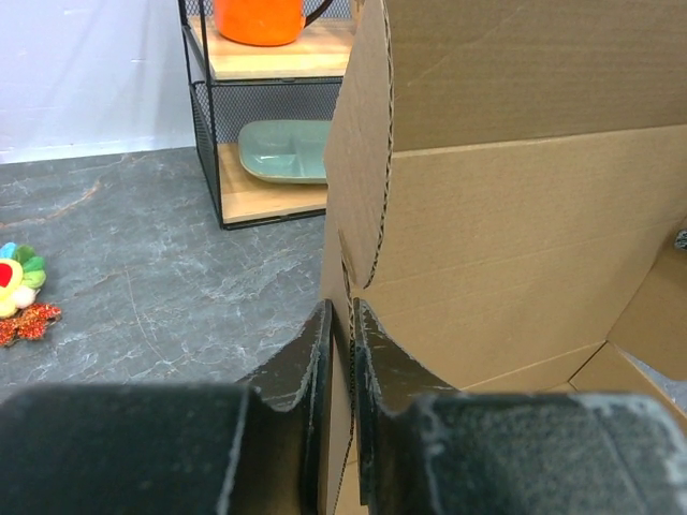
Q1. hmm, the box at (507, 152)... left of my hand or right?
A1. Right

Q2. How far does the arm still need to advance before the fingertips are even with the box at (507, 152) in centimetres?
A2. 5.7 centimeters

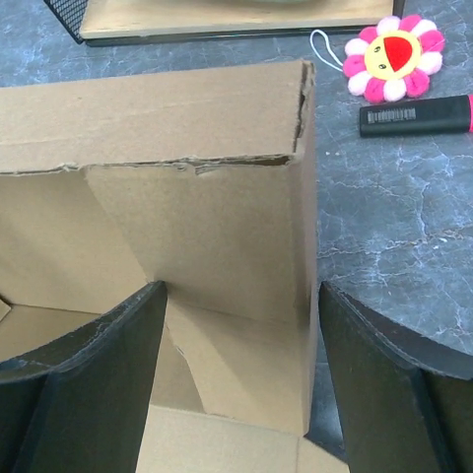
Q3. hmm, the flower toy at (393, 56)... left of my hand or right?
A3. Right

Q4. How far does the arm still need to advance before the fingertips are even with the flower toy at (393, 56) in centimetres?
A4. 20.3 centimeters

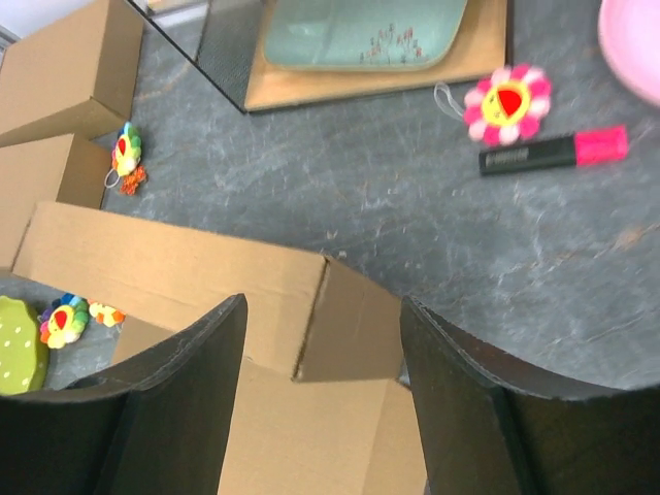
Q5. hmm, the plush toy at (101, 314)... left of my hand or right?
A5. Left

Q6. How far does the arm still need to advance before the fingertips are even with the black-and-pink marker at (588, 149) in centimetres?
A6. 17.7 centimeters

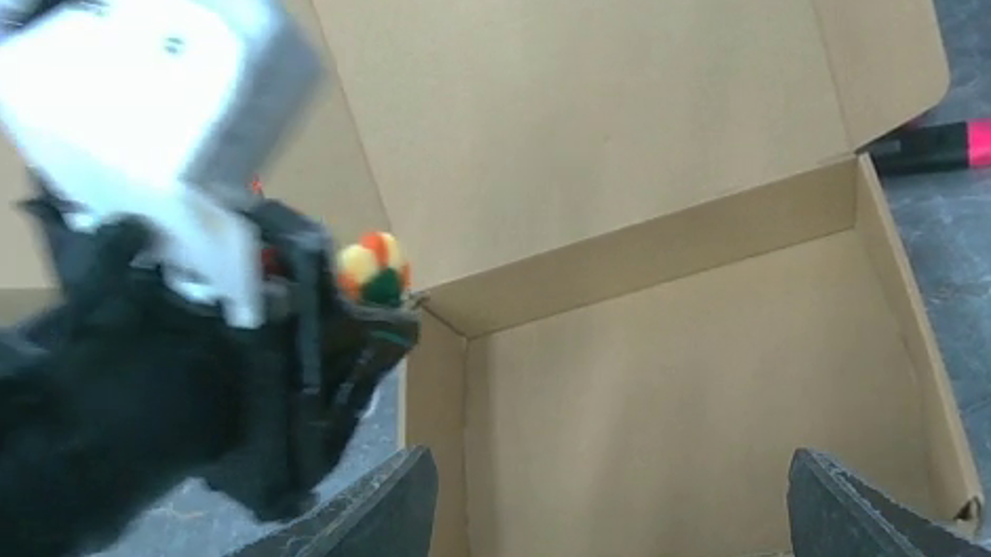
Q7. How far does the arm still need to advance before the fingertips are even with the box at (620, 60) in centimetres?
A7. 30.0 centimeters

